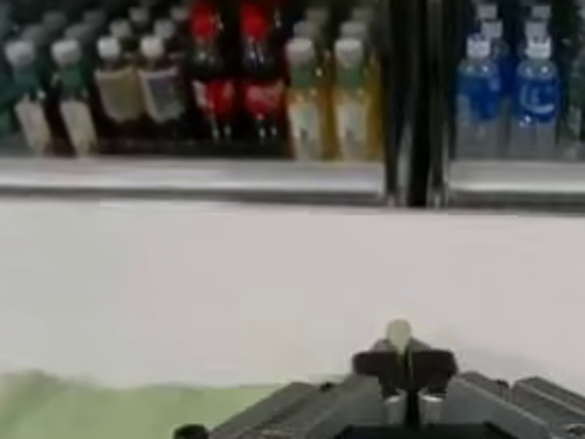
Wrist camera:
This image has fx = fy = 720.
How far apart are the spot at (259, 266) and the spot at (190, 94) in real space, point to point (mm)? Answer in JSON.

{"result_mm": 878}

From this vantage point, how far off is the spot at (242, 14) (mm)? Answer in JSON.

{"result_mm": 1056}

the spot at (259, 266) further from lens than the spot at (59, 148)
Answer in JSON.

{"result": false}

What's the depth of the spot at (190, 94) in this frame (mm)? Answer in JSON.

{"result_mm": 1119}

